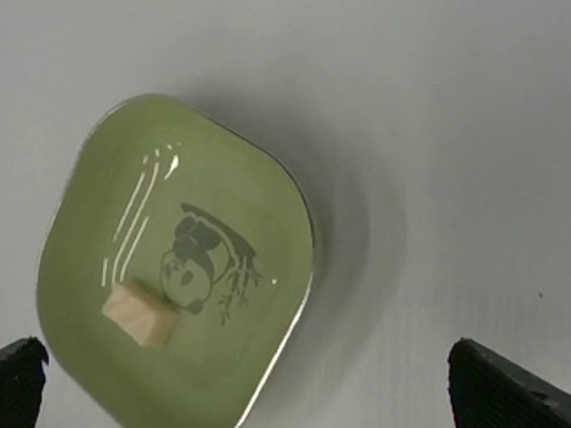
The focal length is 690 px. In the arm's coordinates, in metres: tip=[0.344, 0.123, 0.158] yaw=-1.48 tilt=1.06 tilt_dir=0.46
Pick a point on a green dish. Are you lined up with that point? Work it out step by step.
Green dish: at (75, 234)
Spot straight below the gripper: (440, 335)
Error right in the picture ≈ -0.176 m
Error up in the picture ≈ 0.046 m
Picture right, in the arm's axes = (cos(yaw), sin(yaw)) = (cos(-1.48), sin(-1.48)) = (0.091, -0.996)
Picture up, in the arm's axes = (-sin(yaw), cos(yaw)) = (0.996, 0.091)
Move = error right × picture right + error up × picture up = -0.176 × (0.091, -0.996) + 0.046 × (0.996, 0.091) = (0.030, 0.179) m
Goal = tip + move = (0.344, 0.123) + (0.030, 0.179) = (0.374, 0.302) m
Distance to move = √(0.030² + 0.179²) = 0.181 m
Lined up (within 0.02 m)? 0.181 ≥ 0.02, so no
